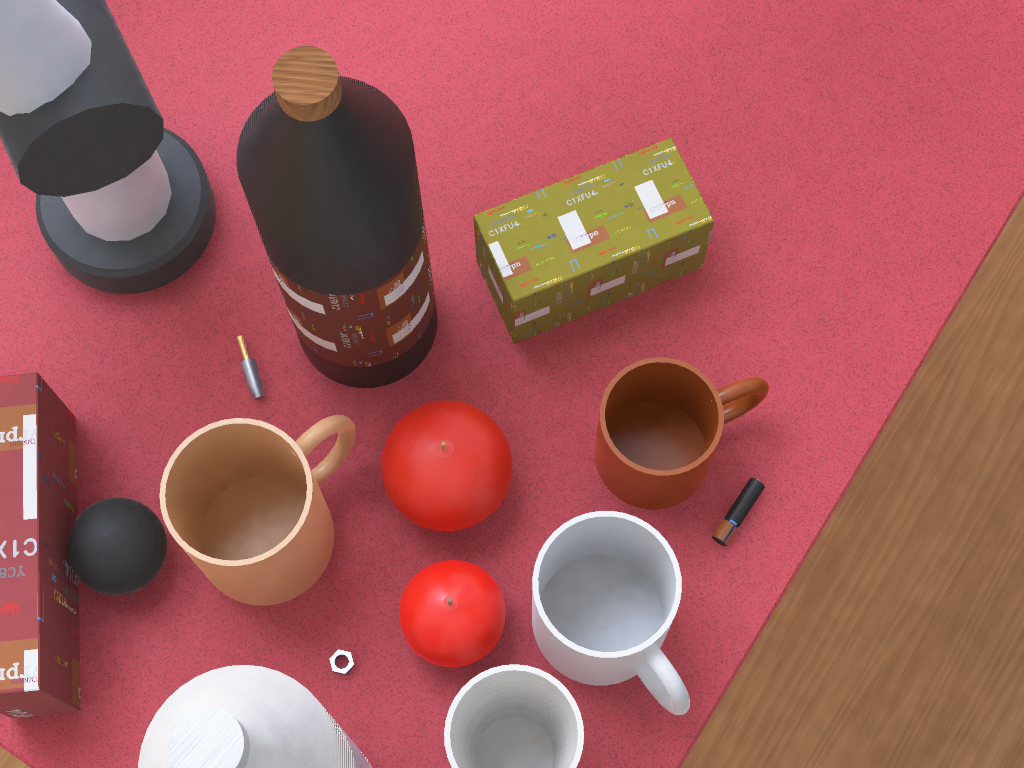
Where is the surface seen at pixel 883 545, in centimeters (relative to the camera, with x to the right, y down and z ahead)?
(38.6, 16.8, 172.0)

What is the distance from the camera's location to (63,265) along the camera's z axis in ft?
3.405

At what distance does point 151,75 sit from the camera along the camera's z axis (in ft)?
3.596

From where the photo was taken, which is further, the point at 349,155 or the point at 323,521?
the point at 323,521

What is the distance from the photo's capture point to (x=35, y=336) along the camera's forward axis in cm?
103.7

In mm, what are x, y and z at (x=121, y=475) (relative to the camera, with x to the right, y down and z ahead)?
(-238, 56, 1008)

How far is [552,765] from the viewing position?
3.105ft

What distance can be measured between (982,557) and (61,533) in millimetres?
1069

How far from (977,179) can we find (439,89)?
0.354 metres

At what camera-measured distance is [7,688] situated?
881 millimetres

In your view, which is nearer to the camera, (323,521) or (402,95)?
(323,521)

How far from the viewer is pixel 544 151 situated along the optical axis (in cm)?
107.6

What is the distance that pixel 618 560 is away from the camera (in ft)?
3.230

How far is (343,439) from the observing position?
95.9cm

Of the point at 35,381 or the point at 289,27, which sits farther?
the point at 289,27

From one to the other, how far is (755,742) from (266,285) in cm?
84.1

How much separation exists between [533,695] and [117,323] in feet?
1.181
